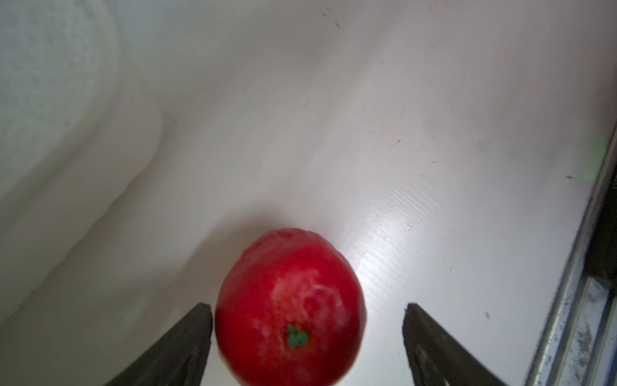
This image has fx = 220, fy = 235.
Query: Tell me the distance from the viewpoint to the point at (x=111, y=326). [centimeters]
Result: 13
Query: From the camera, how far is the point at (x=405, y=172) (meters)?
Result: 0.17
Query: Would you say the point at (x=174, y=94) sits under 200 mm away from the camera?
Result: Yes
